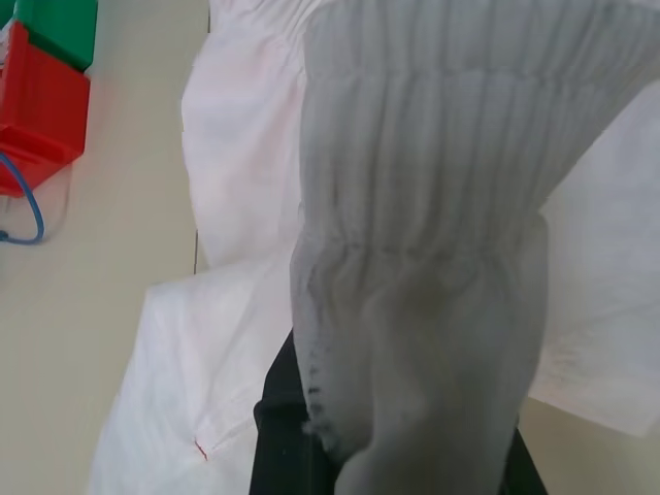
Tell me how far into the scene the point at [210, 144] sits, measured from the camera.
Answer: It's 21.8cm away.
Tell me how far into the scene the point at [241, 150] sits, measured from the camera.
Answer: It's 20.9cm away.
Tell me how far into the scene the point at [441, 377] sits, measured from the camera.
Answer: It's 6.8cm away.
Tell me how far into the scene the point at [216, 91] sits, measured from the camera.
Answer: It's 21.2cm away.
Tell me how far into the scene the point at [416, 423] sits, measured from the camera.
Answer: It's 6.4cm away.
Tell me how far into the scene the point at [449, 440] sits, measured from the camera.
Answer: It's 6.5cm away.
